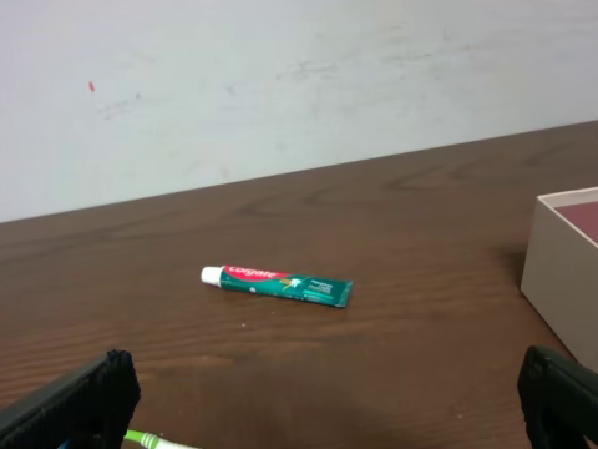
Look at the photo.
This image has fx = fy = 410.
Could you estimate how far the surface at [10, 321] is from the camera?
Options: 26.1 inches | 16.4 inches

16.4 inches

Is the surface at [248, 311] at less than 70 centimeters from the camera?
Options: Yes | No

Yes

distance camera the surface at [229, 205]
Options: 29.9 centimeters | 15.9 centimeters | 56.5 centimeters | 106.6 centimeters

56.5 centimeters

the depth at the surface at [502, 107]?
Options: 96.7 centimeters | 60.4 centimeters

60.4 centimeters

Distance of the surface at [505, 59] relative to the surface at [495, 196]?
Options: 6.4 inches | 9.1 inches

9.1 inches

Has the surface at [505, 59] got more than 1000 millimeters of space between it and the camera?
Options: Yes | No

No

